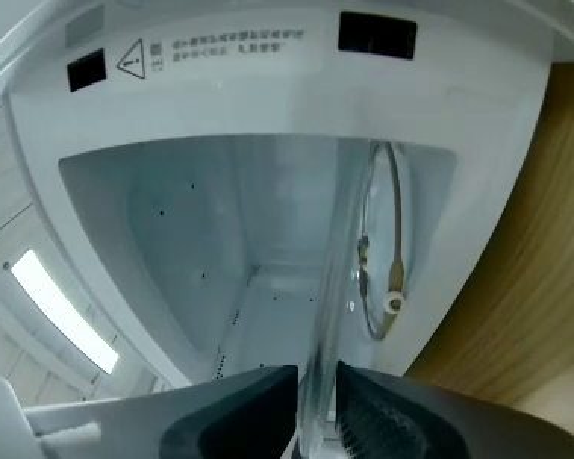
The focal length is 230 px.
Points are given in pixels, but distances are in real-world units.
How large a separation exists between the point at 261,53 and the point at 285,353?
320mm

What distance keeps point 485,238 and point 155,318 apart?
214mm

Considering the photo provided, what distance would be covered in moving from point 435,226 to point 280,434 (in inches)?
4.28

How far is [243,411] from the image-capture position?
60mm

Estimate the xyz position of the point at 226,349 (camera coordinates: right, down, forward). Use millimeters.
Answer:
(-88, 162, 288)

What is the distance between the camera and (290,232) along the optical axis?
1.210 ft

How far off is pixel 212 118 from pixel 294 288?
0.332 metres

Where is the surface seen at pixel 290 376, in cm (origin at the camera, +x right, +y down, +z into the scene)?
(0.0, 6.2, 8.5)

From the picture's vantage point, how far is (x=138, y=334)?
0.509 feet

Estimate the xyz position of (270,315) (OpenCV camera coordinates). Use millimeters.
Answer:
(-28, 131, 333)

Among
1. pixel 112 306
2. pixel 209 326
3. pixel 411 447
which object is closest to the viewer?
pixel 411 447

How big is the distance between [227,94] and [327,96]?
0.091 feet

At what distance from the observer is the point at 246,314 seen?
0.334 metres

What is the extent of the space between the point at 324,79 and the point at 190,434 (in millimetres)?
100

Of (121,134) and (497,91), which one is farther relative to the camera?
(121,134)

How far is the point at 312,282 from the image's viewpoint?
0.376m

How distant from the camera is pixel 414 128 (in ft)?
0.181

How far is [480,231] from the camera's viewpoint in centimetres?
6.5

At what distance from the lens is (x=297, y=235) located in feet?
1.211

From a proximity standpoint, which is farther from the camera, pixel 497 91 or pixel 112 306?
pixel 112 306

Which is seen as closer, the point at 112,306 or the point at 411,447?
the point at 411,447

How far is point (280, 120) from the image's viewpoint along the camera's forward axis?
63mm

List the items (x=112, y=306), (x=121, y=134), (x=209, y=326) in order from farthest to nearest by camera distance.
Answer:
(x=209, y=326), (x=112, y=306), (x=121, y=134)
